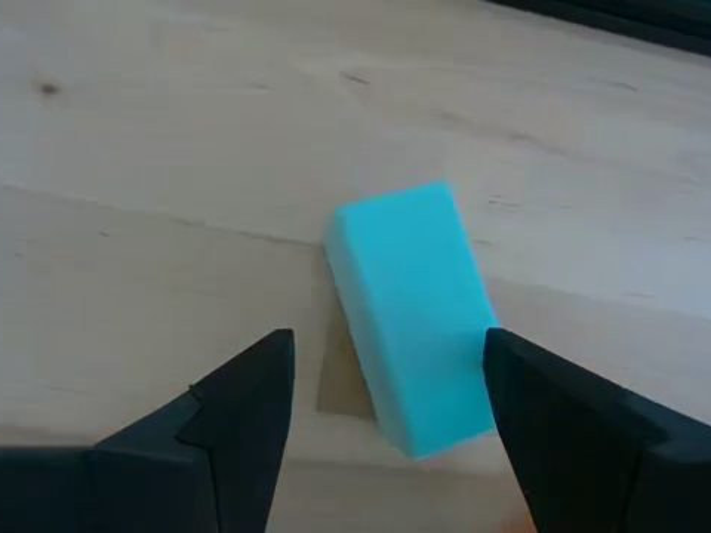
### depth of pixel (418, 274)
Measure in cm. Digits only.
12.2

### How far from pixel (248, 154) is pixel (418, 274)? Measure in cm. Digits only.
6.8

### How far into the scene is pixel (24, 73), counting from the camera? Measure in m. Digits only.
0.137

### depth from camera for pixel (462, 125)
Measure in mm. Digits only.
172

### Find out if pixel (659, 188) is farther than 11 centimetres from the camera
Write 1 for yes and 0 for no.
1

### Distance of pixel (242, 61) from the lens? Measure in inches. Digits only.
6.1

